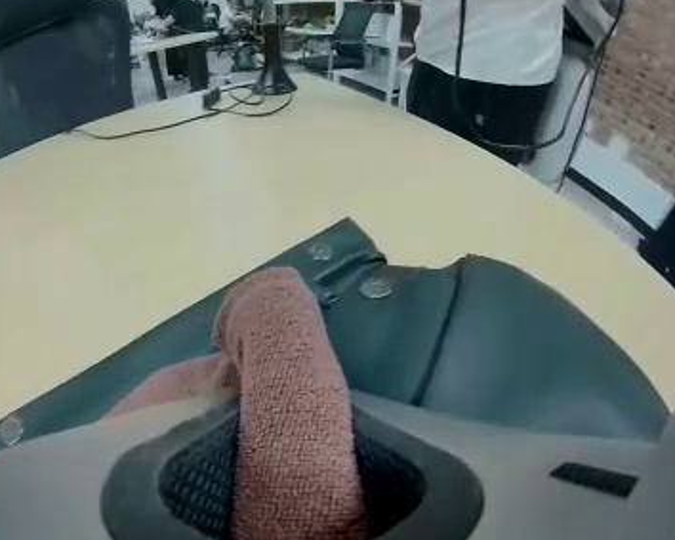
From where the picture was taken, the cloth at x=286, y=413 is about 74mm away.
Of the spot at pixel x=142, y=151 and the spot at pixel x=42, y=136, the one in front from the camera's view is the spot at pixel x=142, y=151.
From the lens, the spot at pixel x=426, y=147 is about 375mm away.
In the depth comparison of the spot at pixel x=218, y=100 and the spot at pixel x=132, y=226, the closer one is the spot at pixel x=132, y=226.
